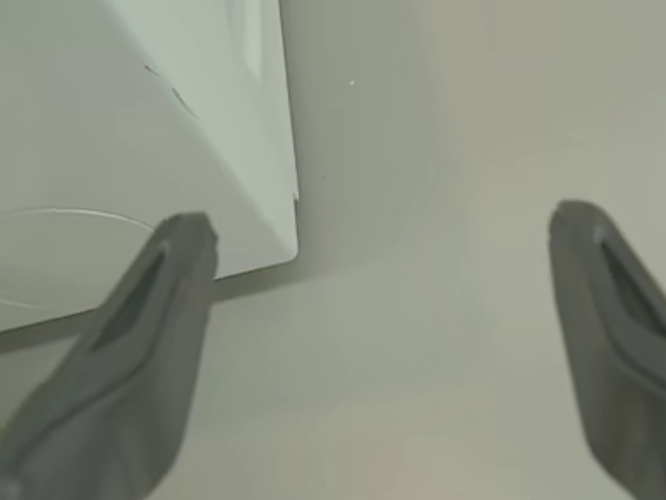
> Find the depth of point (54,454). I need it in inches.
3.0 inches.
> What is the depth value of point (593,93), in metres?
0.509 metres.
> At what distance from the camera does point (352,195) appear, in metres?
0.524 metres.
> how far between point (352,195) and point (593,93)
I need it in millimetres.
162 millimetres.
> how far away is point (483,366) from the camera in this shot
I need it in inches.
18.0 inches.
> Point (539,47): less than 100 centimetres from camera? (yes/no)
Yes.
